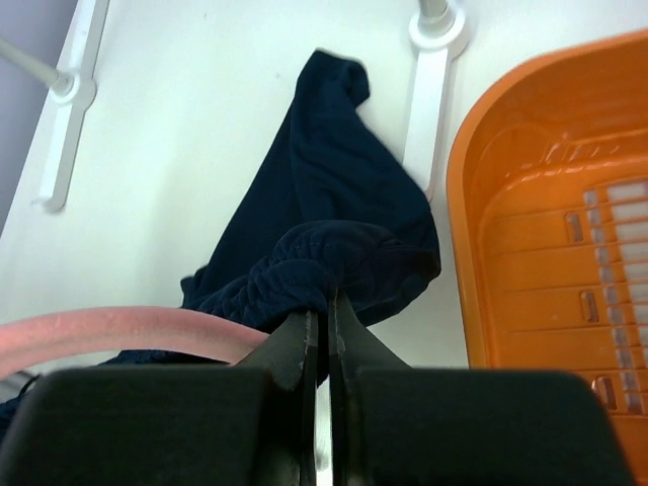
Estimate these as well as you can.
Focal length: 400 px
- the spot at pixel 268,271 vs the spot at pixel 434,198 nearer: spot at pixel 268,271
- estimated depth of the spot at pixel 521,30 (cm): 38.3
- the spot at pixel 109,268 camera range (cm): 49.7
- the spot at pixel 583,109 depth from viewpoint (cm): 25.1
- the spot at pixel 521,238 depth from viewpoint (cm): 33.2
- the spot at pixel 99,159 z-depth (cm): 54.0
